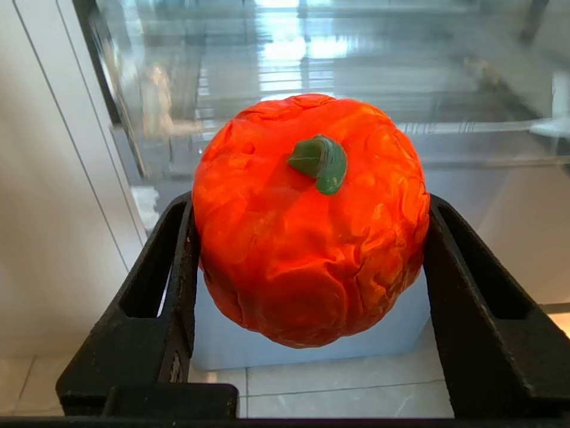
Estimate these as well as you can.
Input: The surface at (3, 110) and the surface at (331, 371): distance? Roughly is fine.
Output: around 977 millimetres
Input: The surface at (209, 50) to the surface at (379, 367), how far? Roughly is fine.
Output: around 953 millimetres
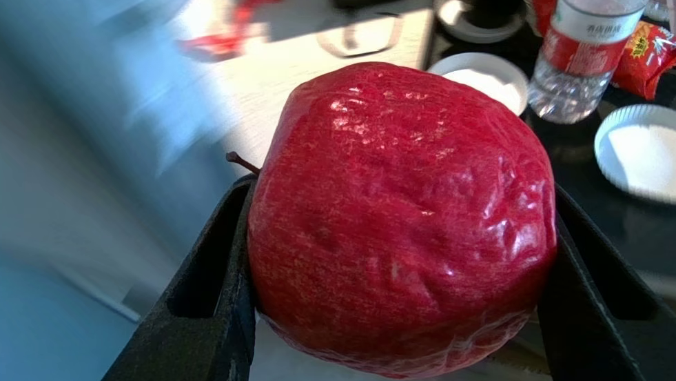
Input: The surface at (661, 60) and the surface at (603, 64): distance? Roughly is fine.
Output: around 115 millimetres
Input: The surface at (435, 56) to the surface at (482, 12), how far? Roughly is fine.
Output: around 104 millimetres
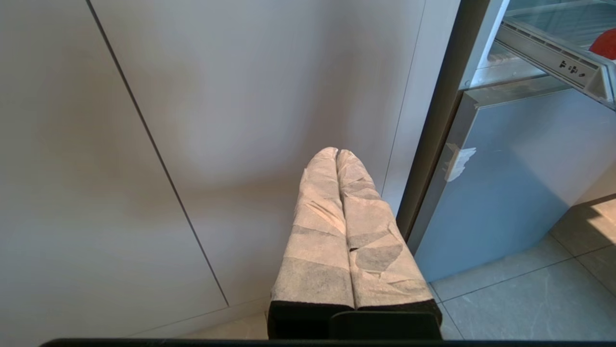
Input: The cabinet door at (193, 120) and the surface at (507, 124): distance? Roughly is fine.
Output: around 600 millimetres
Input: The surface at (226, 204) to the surface at (599, 330), how far? Roughly is fine.
Output: around 1298 millimetres
